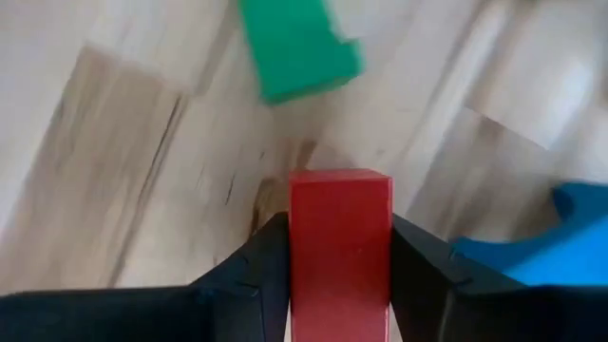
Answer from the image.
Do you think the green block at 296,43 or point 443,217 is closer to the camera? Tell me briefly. Going with the green block at 296,43.
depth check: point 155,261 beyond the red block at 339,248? yes
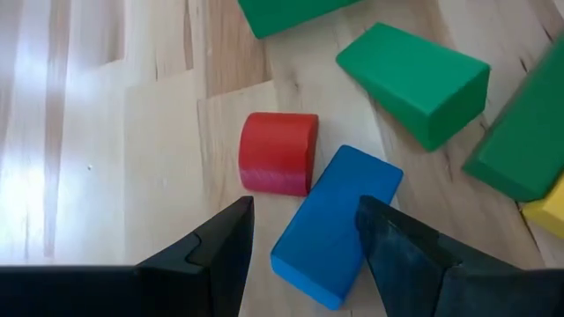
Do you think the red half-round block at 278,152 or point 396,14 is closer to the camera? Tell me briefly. Going with the red half-round block at 278,152.
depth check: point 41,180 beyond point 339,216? yes
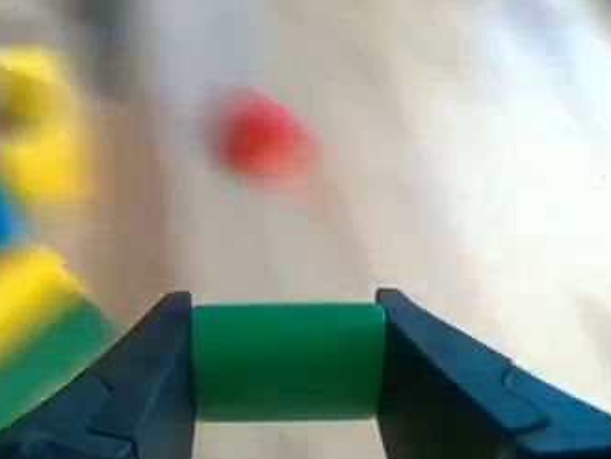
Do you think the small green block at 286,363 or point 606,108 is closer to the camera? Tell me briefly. Going with the small green block at 286,363.
